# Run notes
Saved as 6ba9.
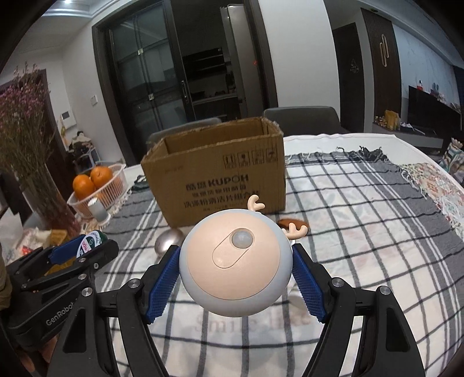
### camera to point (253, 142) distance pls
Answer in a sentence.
It's roughly 24.2 centimetres from the lens.

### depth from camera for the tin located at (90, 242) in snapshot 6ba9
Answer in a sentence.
It's about 12.6 centimetres away.

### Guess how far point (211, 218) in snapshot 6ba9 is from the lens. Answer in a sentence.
That's 11.0 centimetres.

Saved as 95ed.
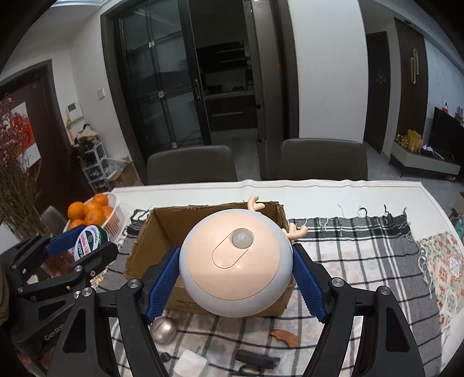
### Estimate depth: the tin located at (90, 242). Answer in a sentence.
It's about 12.0 centimetres away.

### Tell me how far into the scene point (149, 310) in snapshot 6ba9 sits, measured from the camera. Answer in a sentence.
It's roughly 6.0 centimetres from the lens.

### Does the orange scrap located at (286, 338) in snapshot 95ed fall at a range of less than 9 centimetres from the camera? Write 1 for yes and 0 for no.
0

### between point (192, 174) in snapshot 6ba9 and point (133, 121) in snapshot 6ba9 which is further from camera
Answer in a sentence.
The more distant is point (133, 121) in snapshot 6ba9.

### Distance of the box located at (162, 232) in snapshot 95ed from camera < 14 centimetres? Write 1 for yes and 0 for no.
0

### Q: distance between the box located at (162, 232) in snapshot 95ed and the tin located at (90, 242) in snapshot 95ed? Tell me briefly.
About 21.4 centimetres, straight-line.

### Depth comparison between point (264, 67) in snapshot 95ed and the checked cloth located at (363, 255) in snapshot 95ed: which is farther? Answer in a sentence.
Point (264, 67) in snapshot 95ed is the farther one.

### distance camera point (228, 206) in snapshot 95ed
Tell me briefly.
Depth: 29.1 centimetres.

